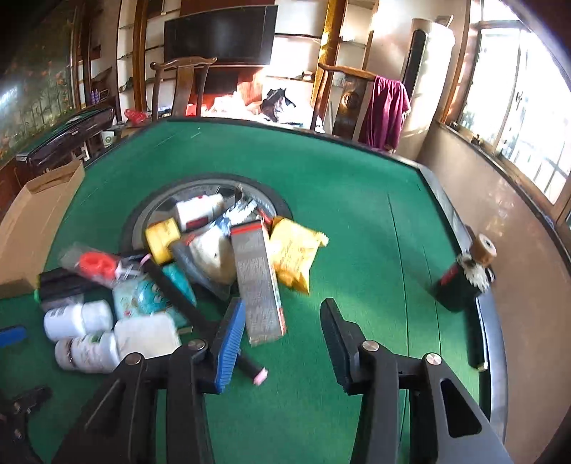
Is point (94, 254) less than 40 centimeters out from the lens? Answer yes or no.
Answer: yes
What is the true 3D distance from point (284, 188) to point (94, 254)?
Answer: 28.4 centimeters
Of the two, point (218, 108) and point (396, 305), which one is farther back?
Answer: point (218, 108)
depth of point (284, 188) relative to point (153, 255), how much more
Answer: 15.1 centimeters
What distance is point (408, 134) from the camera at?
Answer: 140.3 centimeters
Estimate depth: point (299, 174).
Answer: 38.3 centimeters
